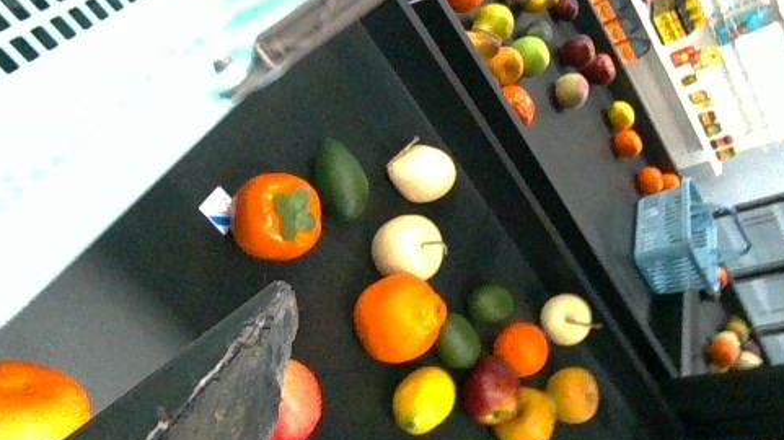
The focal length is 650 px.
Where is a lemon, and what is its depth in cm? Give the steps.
Position in the image: (424, 398)
Endpoints: (398, 424), (448, 375)
Apparent span = sqrt((448 - 398)**2 + (424 - 375)**2) = 70 px
Real span ~ 7.7 cm
Distance = focal length * real span / apparent span = 650 * 7.7 / 70 = 71.5 cm
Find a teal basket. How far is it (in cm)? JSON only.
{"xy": [678, 256], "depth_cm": 160.9}
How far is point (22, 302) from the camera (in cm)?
14.6
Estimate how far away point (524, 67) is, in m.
1.309
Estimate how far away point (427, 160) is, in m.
0.841
